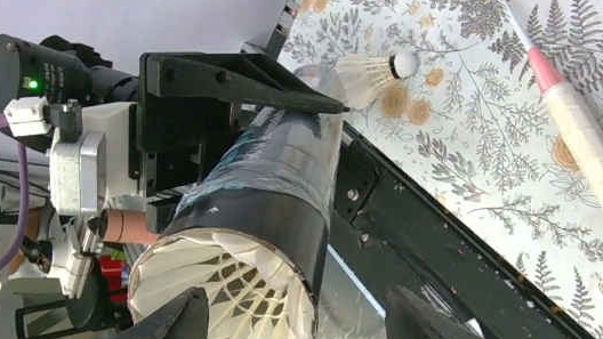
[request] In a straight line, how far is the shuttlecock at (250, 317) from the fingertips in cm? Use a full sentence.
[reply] The Euclidean distance from the gripper fingertips to the shuttlecock at (250, 317) is 3.6 centimeters.
